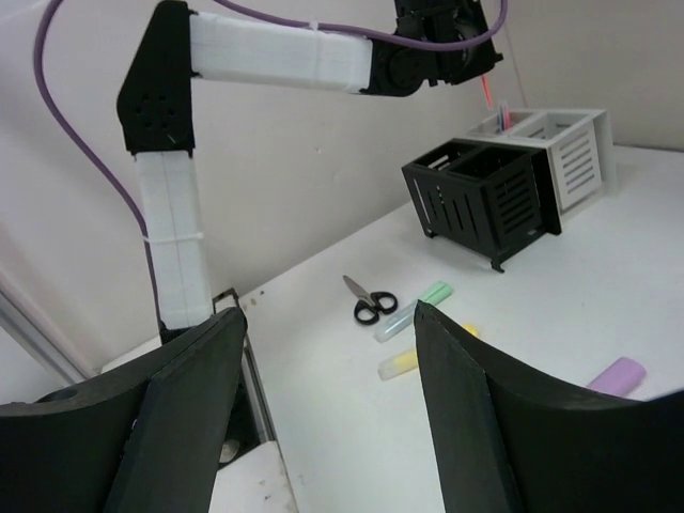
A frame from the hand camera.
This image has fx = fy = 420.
Between the white organiser near column 577, row 155 and the point at column 650, row 98, the object deeper in the scene is the point at column 650, row 98.
Between the point at column 409, row 430 and the point at column 89, row 185, the greater distance from the camera belongs to the point at column 89, row 185.
The point at column 73, row 326 has a depth from the camera of 0.76 m.
Out of the point at column 181, row 124 and the point at column 91, row 426, the one further from the camera is the point at column 181, row 124.
Relative to the camera, the point at column 93, row 340 sits at a depth of 0.78 m.
